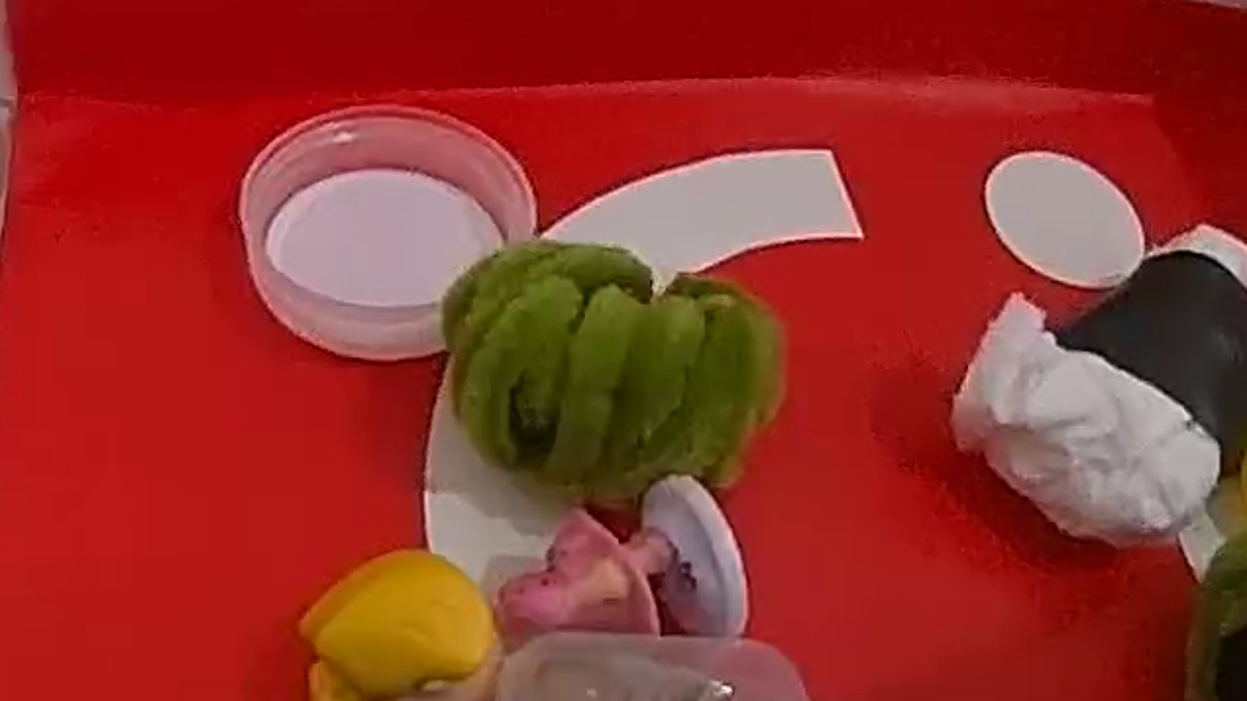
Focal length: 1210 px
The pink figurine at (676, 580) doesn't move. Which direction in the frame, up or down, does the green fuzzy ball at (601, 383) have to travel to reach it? Down
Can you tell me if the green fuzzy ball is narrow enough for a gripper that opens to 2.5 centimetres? No
